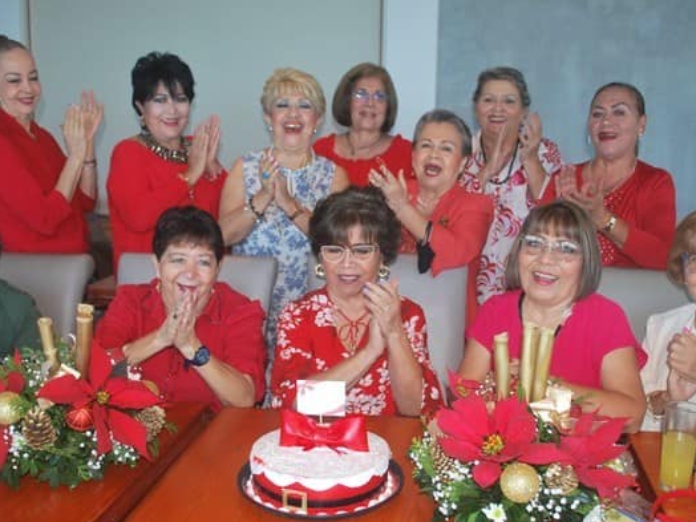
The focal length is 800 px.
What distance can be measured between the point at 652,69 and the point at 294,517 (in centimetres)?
368

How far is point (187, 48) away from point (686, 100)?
2.89 metres

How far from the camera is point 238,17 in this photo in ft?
15.9

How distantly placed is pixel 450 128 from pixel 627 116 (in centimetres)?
70

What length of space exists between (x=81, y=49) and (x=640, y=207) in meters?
3.70

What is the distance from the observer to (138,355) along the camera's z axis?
209 centimetres

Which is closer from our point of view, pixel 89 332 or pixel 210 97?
pixel 89 332

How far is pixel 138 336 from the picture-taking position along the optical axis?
2259 mm

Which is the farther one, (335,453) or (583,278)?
(583,278)

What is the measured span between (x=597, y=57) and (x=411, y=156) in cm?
179

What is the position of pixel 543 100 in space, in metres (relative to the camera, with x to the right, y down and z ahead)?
(1.08, -0.89, 4.47)

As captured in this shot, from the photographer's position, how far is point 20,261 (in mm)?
2558

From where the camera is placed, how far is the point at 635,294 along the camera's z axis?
2.38 meters

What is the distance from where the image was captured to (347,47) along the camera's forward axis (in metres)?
4.76

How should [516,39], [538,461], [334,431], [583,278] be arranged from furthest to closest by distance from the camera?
[516,39] → [583,278] → [334,431] → [538,461]

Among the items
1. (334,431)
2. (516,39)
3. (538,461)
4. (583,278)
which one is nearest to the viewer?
(538,461)

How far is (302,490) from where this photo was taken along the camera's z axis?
4.72 ft

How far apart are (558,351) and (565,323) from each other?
0.08 metres

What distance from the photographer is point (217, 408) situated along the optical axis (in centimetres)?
218

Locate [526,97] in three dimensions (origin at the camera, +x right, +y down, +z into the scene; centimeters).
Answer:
(67, -61, 304)

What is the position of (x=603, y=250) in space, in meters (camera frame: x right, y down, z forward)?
(0.94, -0.04, 2.95)

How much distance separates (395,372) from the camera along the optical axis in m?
2.08

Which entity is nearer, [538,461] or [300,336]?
[538,461]
